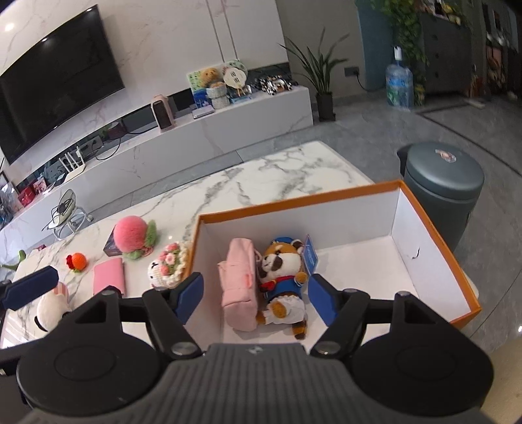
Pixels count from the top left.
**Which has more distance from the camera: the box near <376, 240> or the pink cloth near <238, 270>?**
The box.

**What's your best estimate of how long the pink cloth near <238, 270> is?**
11.6 cm.

